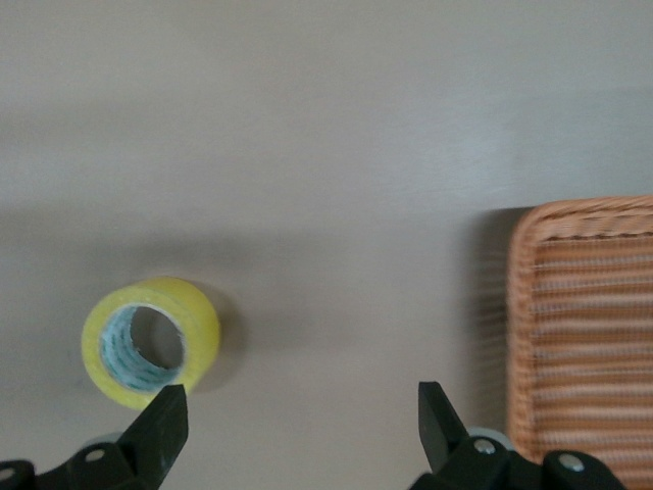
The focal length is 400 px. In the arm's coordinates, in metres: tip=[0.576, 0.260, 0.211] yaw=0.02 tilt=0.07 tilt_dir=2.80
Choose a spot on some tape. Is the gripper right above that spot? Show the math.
Tape: at (123, 375)
Going straight down, the gripper lands at: (329, 290)
Error right in the image: about -0.176 m
Error up in the image: about -0.064 m
Image right, in the arm's axes = (cos(yaw), sin(yaw)) = (cos(0.02), sin(0.02)) = (1.000, 0.020)
Image up, in the arm's axes = (-sin(yaw), cos(yaw)) = (-0.020, 1.000)
Move = error right * image right + error up * image up = -0.176 * (1.000, 0.020) + (-0.064) * (-0.020, 1.000) = (-0.175, -0.068) m
Target = tip + move = (0.576, 0.260) + (-0.175, -0.068) = (0.401, 0.192) m
Length of the move = sqrt((-0.175)^2 + (-0.068)^2) = 0.188 m
Lined up (within 0.02 m)? 0.188 >= 0.02, so no
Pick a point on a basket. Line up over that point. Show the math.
Basket: at (582, 254)
Going straight down, the gripper lands at: (329, 290)
Error right in the image: about 0.228 m
Error up in the image: about 0.031 m
Image right, in the arm's axes = (cos(yaw), sin(yaw)) = (cos(0.02), sin(0.02)) = (1.000, 0.020)
Image up, in the arm's axes = (-sin(yaw), cos(yaw)) = (-0.020, 1.000)
Move = error right * image right + error up * image up = 0.228 * (1.000, 0.020) + 0.031 * (-0.020, 1.000) = (0.227, 0.036) m
Target = tip + move = (0.576, 0.260) + (0.227, 0.036) = (0.803, 0.296) m
Length of the move = sqrt(0.227^2 + 0.036^2) = 0.230 m
Lined up already (within 0.02 m)? 0.230 >= 0.02, so no
